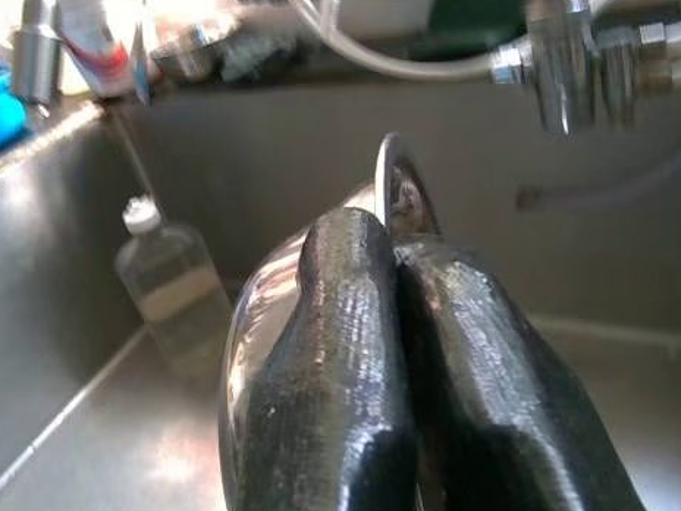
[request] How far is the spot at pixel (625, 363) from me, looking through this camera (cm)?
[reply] 44.0 cm.
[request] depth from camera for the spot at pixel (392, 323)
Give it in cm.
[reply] 6.6 cm.
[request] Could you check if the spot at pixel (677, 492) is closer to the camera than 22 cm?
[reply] No.
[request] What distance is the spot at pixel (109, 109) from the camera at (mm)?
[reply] 552 mm.
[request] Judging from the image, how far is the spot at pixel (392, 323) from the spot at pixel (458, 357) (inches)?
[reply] 0.3 in.
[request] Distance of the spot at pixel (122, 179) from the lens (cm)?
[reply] 57.4 cm.
